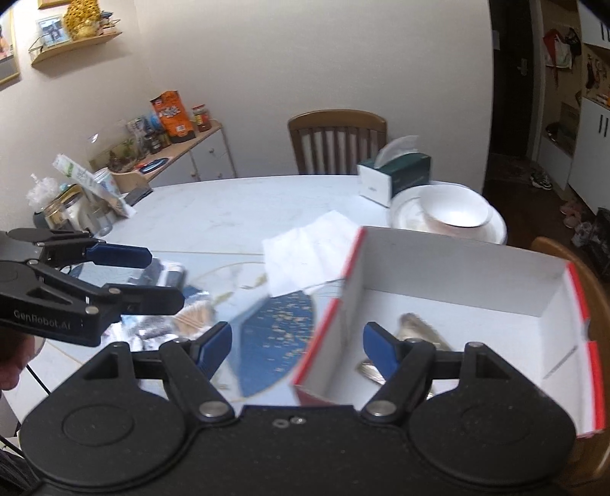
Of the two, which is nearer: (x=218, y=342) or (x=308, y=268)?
(x=218, y=342)

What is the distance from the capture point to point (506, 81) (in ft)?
5.69

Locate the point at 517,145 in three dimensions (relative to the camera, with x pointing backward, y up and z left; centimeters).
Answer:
(-211.0, 120.3, -227.2)

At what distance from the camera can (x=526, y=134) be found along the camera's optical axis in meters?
1.99

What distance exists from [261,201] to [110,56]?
1.16 m

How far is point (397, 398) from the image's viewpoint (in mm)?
60

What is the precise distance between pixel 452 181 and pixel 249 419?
4.713 ft

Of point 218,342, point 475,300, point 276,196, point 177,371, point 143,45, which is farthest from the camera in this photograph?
point 143,45

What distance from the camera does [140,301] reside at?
151 mm

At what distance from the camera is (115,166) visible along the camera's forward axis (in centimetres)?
94.4

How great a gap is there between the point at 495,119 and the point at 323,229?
9.049 feet

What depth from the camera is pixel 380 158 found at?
499 mm

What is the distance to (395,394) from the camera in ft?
0.20

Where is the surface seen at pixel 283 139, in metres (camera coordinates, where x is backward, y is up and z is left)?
(-1.282, 0.588, 0.074)

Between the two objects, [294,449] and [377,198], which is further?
[377,198]

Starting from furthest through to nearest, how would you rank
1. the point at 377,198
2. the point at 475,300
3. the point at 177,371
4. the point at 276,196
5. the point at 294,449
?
the point at 276,196 → the point at 377,198 → the point at 475,300 → the point at 177,371 → the point at 294,449

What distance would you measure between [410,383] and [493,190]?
2.42 m

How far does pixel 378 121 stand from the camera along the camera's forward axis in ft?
3.29

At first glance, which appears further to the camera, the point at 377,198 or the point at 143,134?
the point at 143,134

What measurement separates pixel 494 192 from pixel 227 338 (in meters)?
2.40

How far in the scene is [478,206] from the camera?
0.37 meters

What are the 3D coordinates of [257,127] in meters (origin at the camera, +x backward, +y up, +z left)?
(-1.265, 0.650, 0.196)

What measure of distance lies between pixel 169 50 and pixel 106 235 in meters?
1.05
